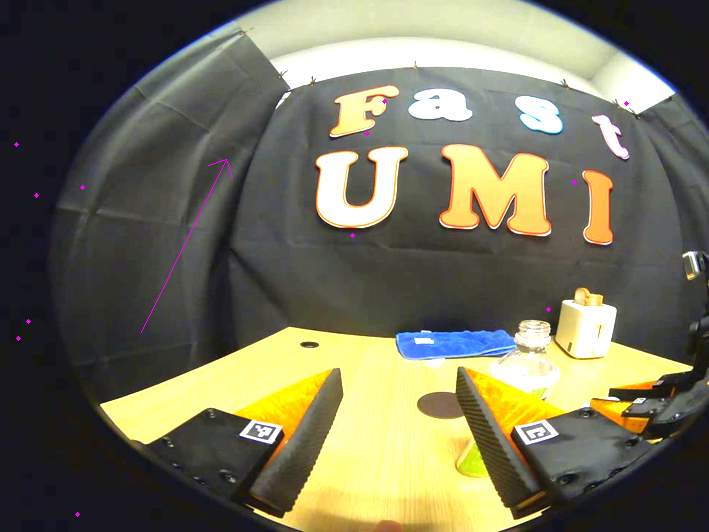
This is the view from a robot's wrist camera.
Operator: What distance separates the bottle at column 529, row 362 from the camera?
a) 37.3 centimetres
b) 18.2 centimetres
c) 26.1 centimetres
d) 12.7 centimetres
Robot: d)
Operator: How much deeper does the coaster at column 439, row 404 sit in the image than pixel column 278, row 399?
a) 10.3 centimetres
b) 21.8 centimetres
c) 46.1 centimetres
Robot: b)
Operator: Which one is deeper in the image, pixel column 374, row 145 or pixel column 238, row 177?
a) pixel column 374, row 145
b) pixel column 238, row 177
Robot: b)
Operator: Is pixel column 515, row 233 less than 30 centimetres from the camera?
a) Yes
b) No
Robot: b)
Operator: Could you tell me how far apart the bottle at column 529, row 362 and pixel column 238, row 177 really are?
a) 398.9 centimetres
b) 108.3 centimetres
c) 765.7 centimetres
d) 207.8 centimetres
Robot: b)
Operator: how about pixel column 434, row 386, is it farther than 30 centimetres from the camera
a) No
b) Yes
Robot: b)
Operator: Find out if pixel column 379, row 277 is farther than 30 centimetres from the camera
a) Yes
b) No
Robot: a)
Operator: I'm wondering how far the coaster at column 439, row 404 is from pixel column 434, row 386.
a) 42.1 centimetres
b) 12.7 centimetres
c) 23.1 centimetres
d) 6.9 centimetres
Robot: d)
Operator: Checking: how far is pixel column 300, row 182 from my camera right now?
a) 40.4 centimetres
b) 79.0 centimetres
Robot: b)
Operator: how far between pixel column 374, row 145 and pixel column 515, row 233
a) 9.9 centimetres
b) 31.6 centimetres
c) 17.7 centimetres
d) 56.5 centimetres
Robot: d)
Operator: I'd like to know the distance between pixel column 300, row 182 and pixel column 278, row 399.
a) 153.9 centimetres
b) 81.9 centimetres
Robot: b)
